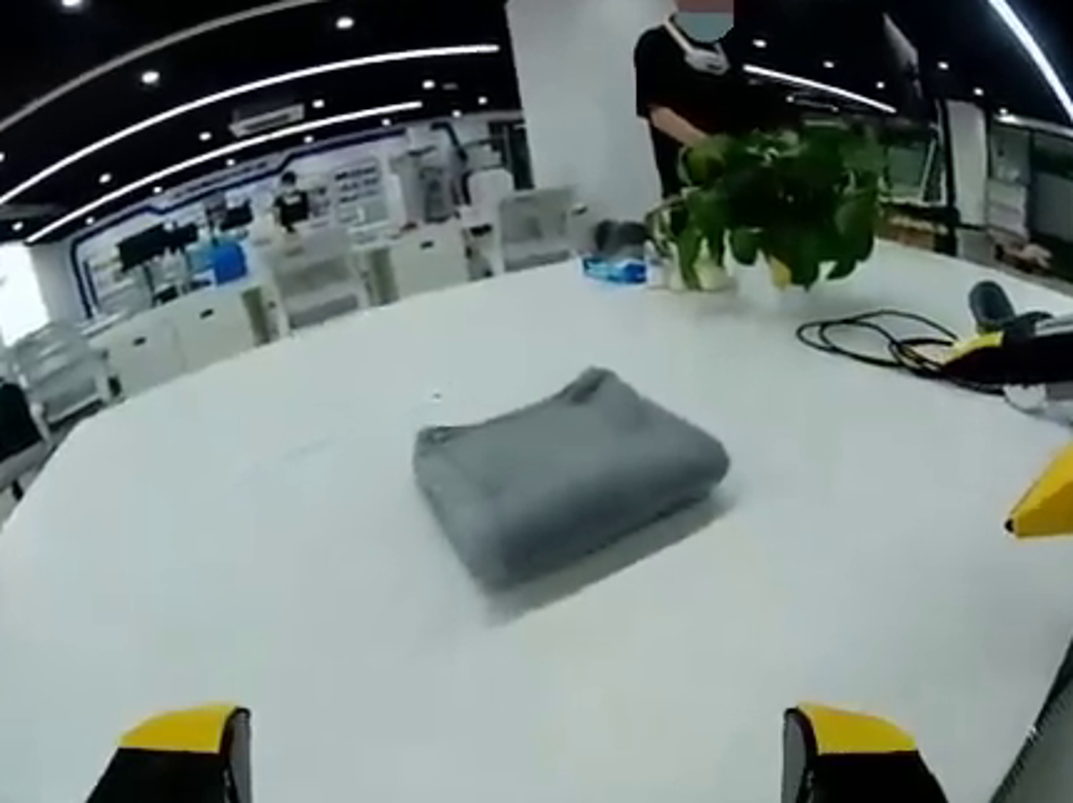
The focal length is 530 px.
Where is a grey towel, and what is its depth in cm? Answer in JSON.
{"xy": [542, 485], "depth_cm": 33.7}
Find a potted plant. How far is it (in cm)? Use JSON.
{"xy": [792, 198], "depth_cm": 59.3}
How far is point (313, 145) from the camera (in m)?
4.87
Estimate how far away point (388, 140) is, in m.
5.17
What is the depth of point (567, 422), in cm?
40.7
